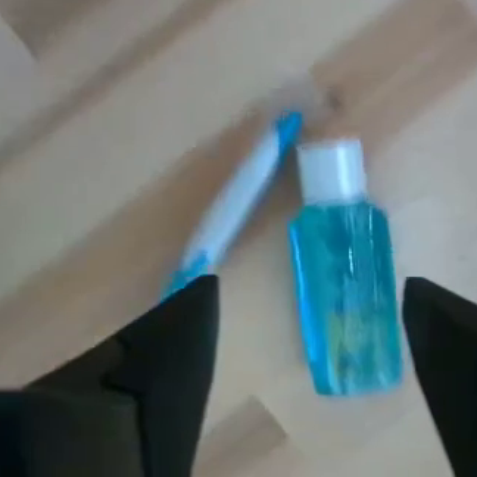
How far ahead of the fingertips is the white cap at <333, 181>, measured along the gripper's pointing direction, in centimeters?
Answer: approx. 6.0 cm
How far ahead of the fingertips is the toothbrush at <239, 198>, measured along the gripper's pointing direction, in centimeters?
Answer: approx. 6.7 cm
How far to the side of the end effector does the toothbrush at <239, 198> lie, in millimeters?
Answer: left by 21 mm
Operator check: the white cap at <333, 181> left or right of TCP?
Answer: right
